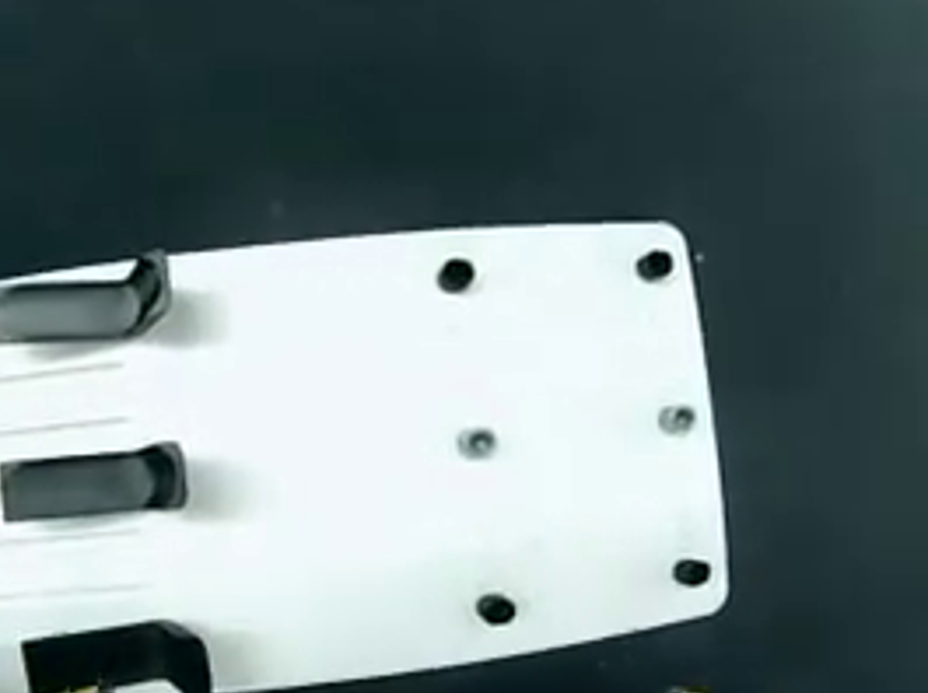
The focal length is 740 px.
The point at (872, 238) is 0 mm above the table.
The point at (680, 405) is 17 mm above the table.
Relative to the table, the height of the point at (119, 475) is 29 mm.
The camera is 267 mm above the table.
